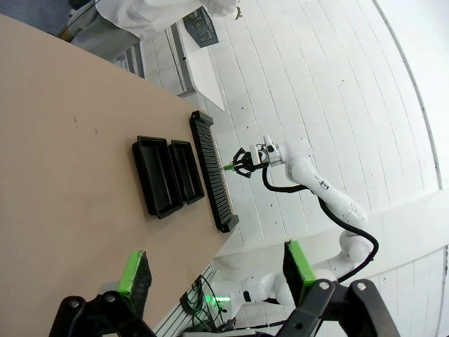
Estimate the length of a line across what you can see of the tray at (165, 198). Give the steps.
Actual size: about 19.0 cm
Edges: (147, 137), (167, 215)
Size in the image = sqrt((167 - 147)^2 + (215 - 137)^2) = 81 px
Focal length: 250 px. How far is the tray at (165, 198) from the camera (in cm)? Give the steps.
Distance = focal length * actual size / size in the image = 250 * 19.0 / 81 = 58.6 cm
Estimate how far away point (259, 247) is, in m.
2.109
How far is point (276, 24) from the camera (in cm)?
208.0
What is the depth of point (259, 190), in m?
2.122
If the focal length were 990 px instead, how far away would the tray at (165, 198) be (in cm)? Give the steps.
Distance = focal length * actual size / size in the image = 990 * 19.0 / 81 = 232.2 cm
